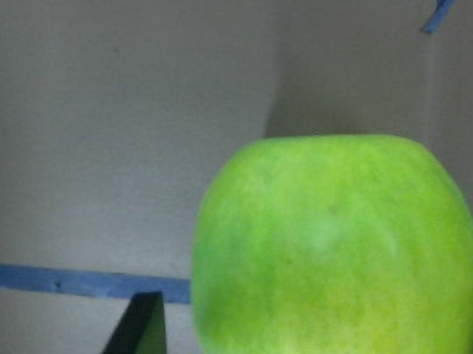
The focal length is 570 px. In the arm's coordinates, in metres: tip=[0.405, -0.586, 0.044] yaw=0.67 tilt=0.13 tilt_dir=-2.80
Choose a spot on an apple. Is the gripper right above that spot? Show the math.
Apple: at (340, 264)
Spot straight below the gripper: (326, 304)
Gap right in the image ≈ 0.005 m
Gap up in the image ≈ 0.019 m
Image right, in the arm's axes = (cos(yaw), sin(yaw)) = (cos(0.67), sin(0.67)) = (0.784, 0.621)
Image up, in the arm's axes = (-sin(yaw), cos(yaw)) = (-0.621, 0.784)
Move = gap right × image right + gap up × image up = 0.005 × (0.784, 0.621) + 0.019 × (-0.621, 0.784) = (-0.008, 0.018) m
New position = tip + move = (0.405, -0.586) + (-0.008, 0.018) = (0.397, -0.568) m
Length of the move = √((-0.008)² + 0.018²) = 0.01970 m
Lined up (within 0.02 m)? 0.01970 < 0.02, so yes
